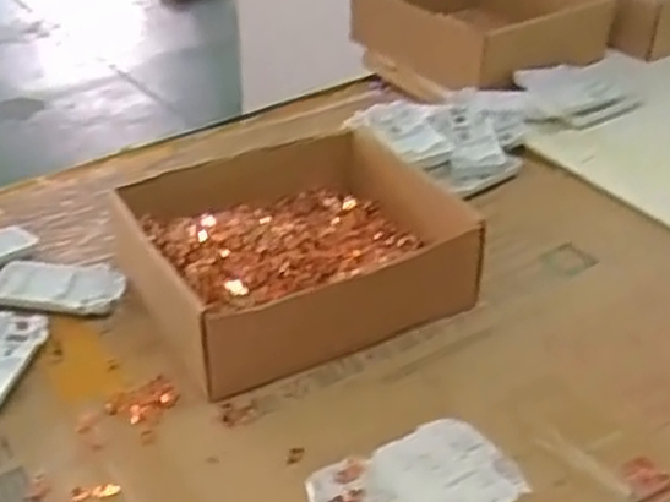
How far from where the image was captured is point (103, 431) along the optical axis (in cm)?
56.0

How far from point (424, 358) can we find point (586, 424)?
10.8cm

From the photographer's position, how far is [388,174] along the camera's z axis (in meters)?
0.71

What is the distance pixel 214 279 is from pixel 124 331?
0.245 feet

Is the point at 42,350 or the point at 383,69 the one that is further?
the point at 383,69

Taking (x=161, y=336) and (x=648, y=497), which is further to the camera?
(x=161, y=336)

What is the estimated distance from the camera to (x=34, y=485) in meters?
0.52

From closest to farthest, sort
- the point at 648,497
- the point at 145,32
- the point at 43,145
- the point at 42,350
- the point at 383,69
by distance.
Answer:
the point at 648,497 → the point at 42,350 → the point at 383,69 → the point at 43,145 → the point at 145,32

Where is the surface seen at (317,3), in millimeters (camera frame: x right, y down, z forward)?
(-25, -355, 1356)

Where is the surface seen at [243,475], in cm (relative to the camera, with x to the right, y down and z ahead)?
(-5.2, 12.7, 53.2)

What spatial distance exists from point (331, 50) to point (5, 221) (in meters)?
0.73

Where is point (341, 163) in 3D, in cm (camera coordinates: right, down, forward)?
(0.5, -6.9, 74.1)

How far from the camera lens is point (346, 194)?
2.433 ft

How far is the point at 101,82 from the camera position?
2.38 m

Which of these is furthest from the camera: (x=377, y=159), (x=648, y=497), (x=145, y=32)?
(x=145, y=32)

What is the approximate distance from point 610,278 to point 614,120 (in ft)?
0.72

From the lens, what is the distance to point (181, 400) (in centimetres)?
58.3

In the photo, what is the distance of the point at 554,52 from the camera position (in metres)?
0.93

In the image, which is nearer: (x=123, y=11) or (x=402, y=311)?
(x=402, y=311)

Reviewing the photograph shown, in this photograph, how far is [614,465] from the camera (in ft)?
1.81

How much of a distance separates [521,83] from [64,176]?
0.43 m

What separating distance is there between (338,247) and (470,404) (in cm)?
14.8

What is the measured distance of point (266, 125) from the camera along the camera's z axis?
91.2 centimetres
